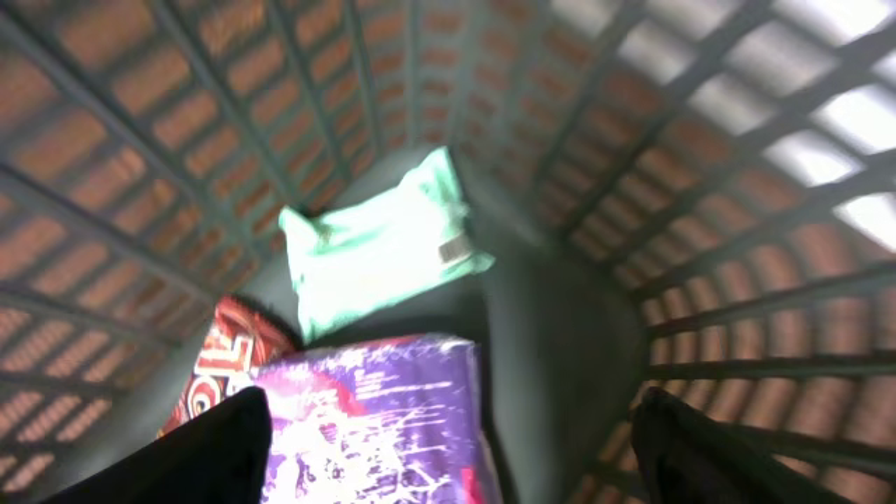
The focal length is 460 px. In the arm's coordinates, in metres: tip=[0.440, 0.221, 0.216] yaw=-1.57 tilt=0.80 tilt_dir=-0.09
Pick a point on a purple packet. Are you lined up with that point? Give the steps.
Purple packet: pixel (378, 441)
Going straight down, the gripper lands at: (423, 412)
Gap right in the picture ≈ -0.021 m
Gap up in the picture ≈ -0.013 m
Picture right, in the arm's axes = (cos(yaw), sin(yaw)) = (cos(-1.57), sin(-1.57)) = (0.001, -1.000)
Picture up, in the arm's axes = (-sin(yaw), cos(yaw)) = (1.000, 0.001)
Move = gap right × picture right + gap up × picture up = -0.021 × (0.001, -1.000) + (-0.013) × (1.000, 0.001) = (-0.013, 0.021) m
Goal = tip + move = (0.440, 0.221) + (-0.013, 0.021) = (0.427, 0.242) m
Length of the move = √((-0.013)² + 0.021²) = 0.025 m
Lined up (within 0.02 m)? 0.025 ≥ 0.02, so no
